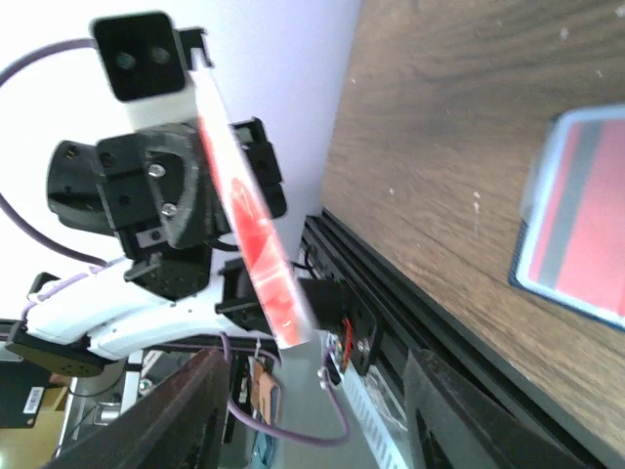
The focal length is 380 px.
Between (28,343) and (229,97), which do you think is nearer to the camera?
(28,343)

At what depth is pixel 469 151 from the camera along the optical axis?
0.30m

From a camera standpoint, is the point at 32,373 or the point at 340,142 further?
the point at 32,373

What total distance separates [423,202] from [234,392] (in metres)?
1.12

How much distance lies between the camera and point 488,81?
0.933 ft

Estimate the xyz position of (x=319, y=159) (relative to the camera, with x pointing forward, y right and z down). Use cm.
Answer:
(73.1, 1.8, -14.3)

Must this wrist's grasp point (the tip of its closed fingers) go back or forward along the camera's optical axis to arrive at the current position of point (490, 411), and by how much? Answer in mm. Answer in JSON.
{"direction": "back", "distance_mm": 33}

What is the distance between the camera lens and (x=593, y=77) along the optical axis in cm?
20.3

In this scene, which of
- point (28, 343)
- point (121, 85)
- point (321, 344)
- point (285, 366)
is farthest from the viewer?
point (285, 366)

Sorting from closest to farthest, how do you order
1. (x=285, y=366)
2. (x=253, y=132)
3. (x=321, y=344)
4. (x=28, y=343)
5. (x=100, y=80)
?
(x=253, y=132) < (x=28, y=343) < (x=321, y=344) < (x=100, y=80) < (x=285, y=366)

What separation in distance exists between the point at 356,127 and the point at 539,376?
41.6cm

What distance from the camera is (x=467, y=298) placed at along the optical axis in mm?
276

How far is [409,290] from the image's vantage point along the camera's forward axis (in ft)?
1.17

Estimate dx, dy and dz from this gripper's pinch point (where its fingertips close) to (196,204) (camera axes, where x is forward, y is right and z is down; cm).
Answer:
(7.5, -5.3, -4.8)

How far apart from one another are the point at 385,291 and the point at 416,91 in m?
0.21

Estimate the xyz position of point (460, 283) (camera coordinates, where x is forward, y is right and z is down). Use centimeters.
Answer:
(28.5, 11.2, 3.7)

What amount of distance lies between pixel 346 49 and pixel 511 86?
1.598 ft

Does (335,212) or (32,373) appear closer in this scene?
(335,212)

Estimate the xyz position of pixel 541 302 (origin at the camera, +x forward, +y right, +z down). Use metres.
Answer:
(0.215, 0.132, 0.039)

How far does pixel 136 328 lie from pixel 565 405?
409 millimetres

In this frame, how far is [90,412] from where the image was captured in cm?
78.7

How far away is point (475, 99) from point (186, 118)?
0.22m

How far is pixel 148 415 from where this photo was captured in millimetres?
61

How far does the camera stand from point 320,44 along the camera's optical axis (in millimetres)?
673

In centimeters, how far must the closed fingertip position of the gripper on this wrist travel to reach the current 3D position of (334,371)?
41.7

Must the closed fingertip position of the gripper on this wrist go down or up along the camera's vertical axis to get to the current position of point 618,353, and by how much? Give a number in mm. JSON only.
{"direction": "down", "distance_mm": 20}

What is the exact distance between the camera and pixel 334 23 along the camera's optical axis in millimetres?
668
